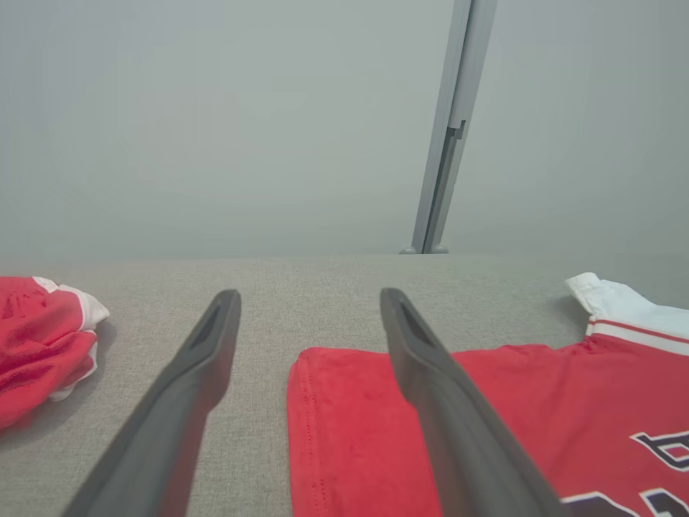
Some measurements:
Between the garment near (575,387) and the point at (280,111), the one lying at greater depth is the point at (280,111).
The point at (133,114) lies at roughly 0.553 m from the camera.
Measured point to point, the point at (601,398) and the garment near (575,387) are 0.016 m apart.
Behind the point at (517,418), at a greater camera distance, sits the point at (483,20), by 0.380 m.
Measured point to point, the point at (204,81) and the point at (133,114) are 0.130 m apart.
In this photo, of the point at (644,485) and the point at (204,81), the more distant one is the point at (204,81).
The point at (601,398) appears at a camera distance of 0.254 m.
